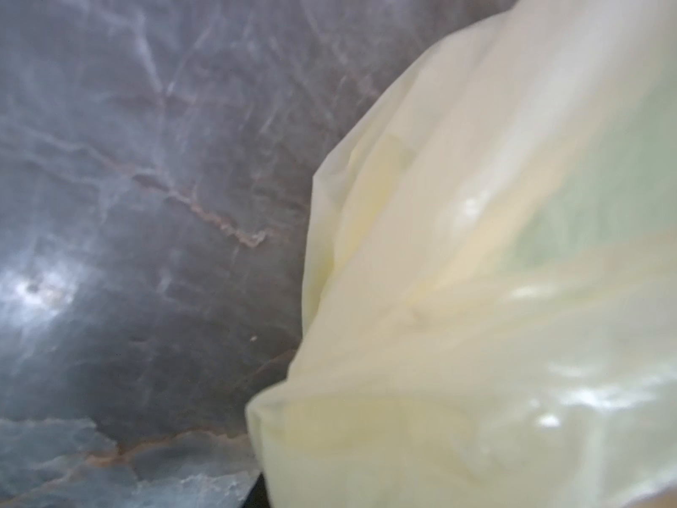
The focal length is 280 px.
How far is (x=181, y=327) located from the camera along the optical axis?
0.249 ft

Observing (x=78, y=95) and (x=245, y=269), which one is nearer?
(x=78, y=95)

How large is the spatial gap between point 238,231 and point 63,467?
0.07m

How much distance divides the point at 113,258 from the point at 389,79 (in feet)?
0.30

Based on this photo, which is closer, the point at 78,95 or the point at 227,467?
the point at 78,95

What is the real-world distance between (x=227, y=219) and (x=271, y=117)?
29mm

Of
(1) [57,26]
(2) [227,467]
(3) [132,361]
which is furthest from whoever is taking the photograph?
(2) [227,467]

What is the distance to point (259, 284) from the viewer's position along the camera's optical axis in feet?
0.28

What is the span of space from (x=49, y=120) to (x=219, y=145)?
0.03 metres

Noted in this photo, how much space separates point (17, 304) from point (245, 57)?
74mm

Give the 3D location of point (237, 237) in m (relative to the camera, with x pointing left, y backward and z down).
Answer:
(0.028, -0.078, -0.005)

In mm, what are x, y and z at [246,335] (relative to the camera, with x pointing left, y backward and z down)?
(29, -86, 23)

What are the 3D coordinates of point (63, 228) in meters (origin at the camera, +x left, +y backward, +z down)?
(0.061, -0.058, -0.005)

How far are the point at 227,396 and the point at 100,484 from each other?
36mm

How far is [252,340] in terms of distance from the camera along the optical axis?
0.09 meters

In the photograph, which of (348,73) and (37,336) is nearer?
(37,336)

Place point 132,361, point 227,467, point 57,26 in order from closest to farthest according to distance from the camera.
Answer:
point 57,26, point 132,361, point 227,467

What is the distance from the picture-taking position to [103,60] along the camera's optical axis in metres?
0.06

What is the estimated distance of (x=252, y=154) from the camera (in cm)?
7.5

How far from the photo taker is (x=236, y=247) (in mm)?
78

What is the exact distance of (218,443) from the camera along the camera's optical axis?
0.295 feet

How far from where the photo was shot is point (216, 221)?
0.07 metres

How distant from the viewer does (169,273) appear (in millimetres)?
71
